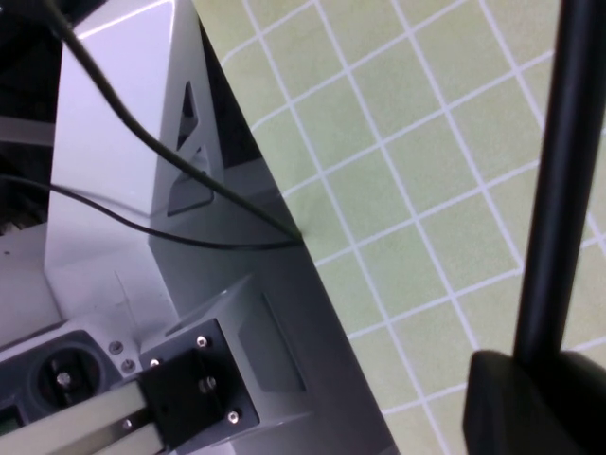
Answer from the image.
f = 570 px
Input: farther from camera: pixel column 99, row 129 or pixel column 443, row 210?
Output: My answer is pixel column 99, row 129.
Input: For pixel column 268, row 344 and pixel column 482, row 63, which is farther from the camera?
Output: That's pixel column 268, row 344.
Input: Estimate, in the real 3D scene, the distance from pixel column 443, row 210 to pixel column 268, row 344.
Output: Just about 249 mm.
Input: I'd like the distance from the camera to pixel column 284, row 142.
Output: The camera is 348 mm from pixel column 284, row 142.
Input: What is the depth value of pixel column 133, row 427?
Output: About 311 mm from the camera.
Input: Camera-to-pixel column 519, row 40 range?
Output: About 296 mm.
